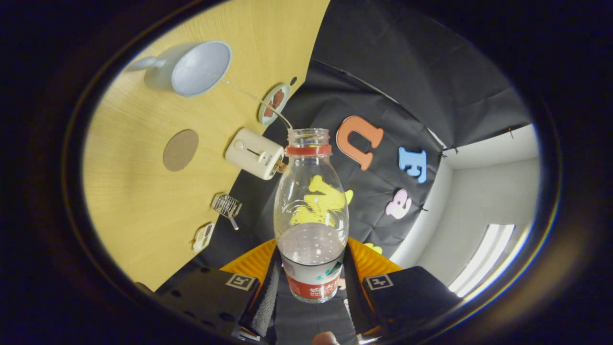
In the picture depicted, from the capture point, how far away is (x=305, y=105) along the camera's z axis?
2.650 feet

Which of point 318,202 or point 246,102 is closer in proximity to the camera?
point 318,202

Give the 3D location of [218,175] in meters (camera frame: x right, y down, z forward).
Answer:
(-0.329, -0.013, 0.486)

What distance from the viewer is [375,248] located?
41.83 inches

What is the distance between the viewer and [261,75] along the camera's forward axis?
0.342m

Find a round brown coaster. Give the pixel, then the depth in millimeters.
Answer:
(180, 150), 238 millimeters

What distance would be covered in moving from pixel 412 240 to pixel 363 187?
3.216 feet

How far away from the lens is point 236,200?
0.749 m

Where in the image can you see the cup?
[193, 68]

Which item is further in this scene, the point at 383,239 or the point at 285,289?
the point at 383,239

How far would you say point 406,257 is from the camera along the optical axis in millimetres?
1248

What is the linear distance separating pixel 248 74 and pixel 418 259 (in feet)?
7.753

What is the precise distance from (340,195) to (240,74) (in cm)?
38.1

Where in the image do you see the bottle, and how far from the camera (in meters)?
[311, 210], 0.098 meters

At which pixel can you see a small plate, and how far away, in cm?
(273,103), 53.5 cm

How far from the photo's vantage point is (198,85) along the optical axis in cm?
11.2

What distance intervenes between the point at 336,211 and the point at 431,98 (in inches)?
48.74

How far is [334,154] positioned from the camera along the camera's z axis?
0.886 metres

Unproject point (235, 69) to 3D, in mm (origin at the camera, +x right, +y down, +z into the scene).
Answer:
(-167, -274, 232)

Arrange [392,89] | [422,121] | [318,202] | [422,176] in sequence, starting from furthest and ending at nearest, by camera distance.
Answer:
[422,176] > [422,121] > [392,89] > [318,202]

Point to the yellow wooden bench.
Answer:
(134, 201)

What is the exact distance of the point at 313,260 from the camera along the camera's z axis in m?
0.099
